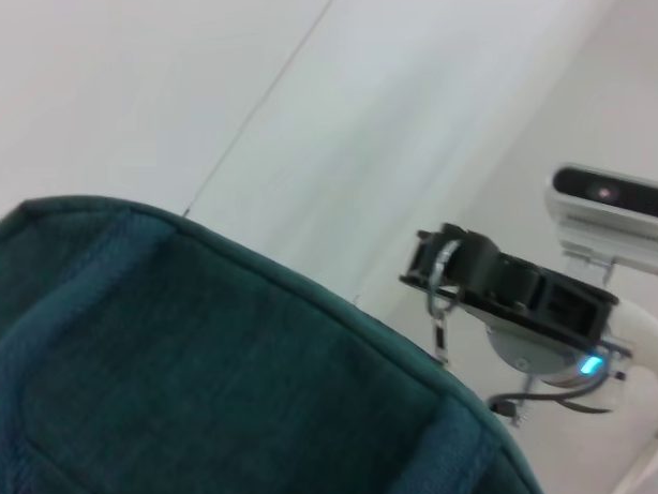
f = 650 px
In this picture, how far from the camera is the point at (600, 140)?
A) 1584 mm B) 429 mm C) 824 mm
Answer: A)
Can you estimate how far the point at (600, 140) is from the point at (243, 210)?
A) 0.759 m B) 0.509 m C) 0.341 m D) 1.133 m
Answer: D)
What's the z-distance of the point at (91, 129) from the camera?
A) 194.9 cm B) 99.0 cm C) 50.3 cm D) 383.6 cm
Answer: C)
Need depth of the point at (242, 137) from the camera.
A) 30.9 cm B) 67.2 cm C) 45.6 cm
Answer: B)
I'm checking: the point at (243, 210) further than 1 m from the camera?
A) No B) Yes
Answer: A)
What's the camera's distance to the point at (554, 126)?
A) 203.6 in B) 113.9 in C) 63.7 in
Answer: C)
